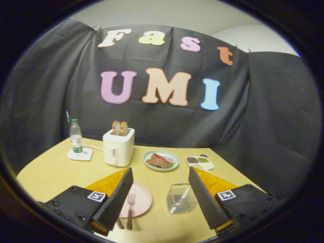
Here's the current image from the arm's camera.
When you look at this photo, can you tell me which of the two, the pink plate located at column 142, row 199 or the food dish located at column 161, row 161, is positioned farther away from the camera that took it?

My answer is the food dish.

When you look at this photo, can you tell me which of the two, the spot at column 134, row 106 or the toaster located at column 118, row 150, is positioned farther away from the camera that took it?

My answer is the spot at column 134, row 106.

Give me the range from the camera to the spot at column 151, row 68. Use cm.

The depth is 76 cm.

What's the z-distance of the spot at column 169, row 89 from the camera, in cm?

Roughly 81 cm from the viewpoint.

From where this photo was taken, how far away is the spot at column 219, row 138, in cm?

It's roughly 90 cm from the lens.

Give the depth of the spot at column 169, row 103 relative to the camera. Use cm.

That's 83 cm.

